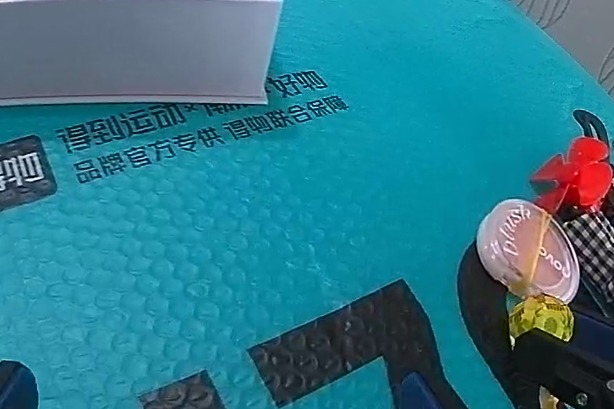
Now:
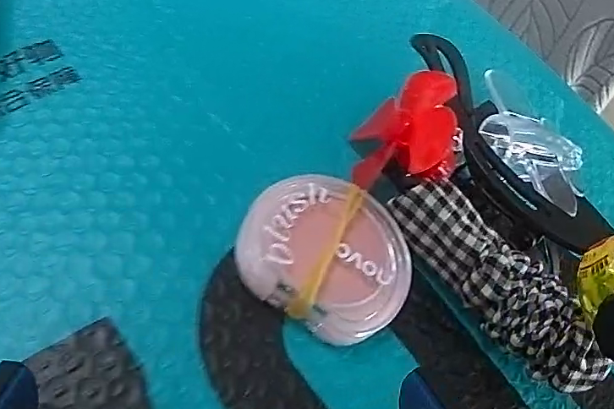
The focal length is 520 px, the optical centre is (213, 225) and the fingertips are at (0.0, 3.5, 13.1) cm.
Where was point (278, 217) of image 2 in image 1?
[506, 224]
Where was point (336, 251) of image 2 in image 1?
[539, 251]
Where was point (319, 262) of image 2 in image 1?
[531, 256]
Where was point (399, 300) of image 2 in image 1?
[574, 288]
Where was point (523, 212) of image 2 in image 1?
out of view
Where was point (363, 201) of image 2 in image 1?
[549, 221]
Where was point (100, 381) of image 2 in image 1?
[400, 323]
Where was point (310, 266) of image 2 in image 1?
[527, 258]
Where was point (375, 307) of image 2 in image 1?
[561, 290]
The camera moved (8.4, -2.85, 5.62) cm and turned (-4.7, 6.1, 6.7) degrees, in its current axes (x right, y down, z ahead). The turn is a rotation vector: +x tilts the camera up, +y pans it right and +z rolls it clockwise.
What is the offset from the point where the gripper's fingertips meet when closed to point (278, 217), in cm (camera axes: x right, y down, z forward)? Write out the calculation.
Match in image 1: (506, 224)
Lens distortion: too large to triangulate
Estimated depth ~ 15.5 cm
Right of the camera = (x - centre x) * depth / focal length = (278 - 213) * 15.5 / 520 = 1.9 cm
Down from the camera = (y - centre y) * depth / focal length = (217 - 225) * 15.5 / 520 = -0.2 cm
From the fingertips = (right, down, depth) - fingertips = (1.9, -0.2, 15.5) - (0.0, 3.5, 13.1) = (1.9, -3.7, 2.4) cm
Between the fingers? no
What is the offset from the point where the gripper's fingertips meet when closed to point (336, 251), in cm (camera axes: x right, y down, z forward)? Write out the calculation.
Match in image 1: (539, 251)
Lens distortion: too large to triangulate
Estimated depth ~ 15.2 cm
Right of the camera = (x - centre x) * depth / focal length = (336 - 213) * 15.2 / 520 = 3.6 cm
Down from the camera = (y - centre y) * depth / focal length = (251 - 225) * 15.2 / 520 = 0.8 cm
From the fingertips = (right, down, depth) - fingertips = (3.6, 0.8, 15.2) - (0.0, 3.5, 13.1) = (3.6, -2.7, 2.1) cm
Between the fingers? no
